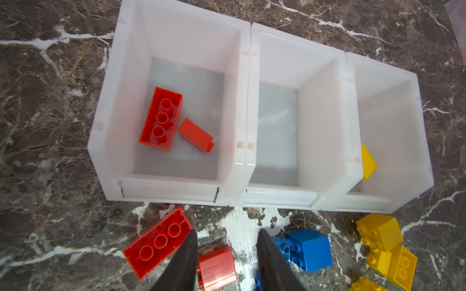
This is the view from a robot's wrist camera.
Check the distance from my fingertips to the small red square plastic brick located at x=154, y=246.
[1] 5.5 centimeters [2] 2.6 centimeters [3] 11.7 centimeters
3

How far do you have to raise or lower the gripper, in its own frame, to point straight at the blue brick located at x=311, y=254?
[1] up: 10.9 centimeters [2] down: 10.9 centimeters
2

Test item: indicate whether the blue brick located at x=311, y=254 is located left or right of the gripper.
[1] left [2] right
2

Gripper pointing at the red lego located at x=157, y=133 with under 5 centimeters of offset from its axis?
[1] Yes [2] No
2

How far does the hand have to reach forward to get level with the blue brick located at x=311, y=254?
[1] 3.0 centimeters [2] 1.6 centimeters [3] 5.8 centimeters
3

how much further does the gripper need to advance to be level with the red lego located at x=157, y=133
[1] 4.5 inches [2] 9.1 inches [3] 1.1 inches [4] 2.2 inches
1

